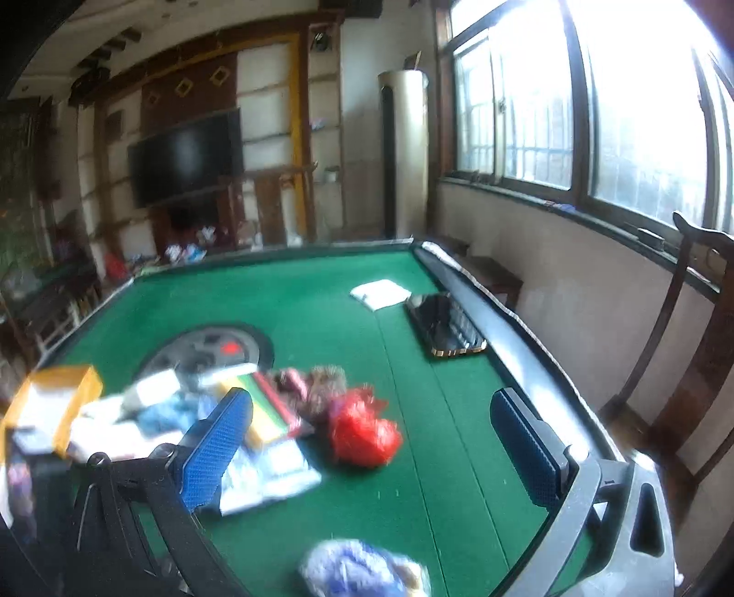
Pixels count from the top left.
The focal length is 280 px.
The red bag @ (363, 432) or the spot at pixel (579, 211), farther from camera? The spot at pixel (579, 211)
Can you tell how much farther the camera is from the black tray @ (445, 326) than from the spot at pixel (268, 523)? 8.3 in
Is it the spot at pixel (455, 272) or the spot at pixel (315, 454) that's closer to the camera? The spot at pixel (315, 454)
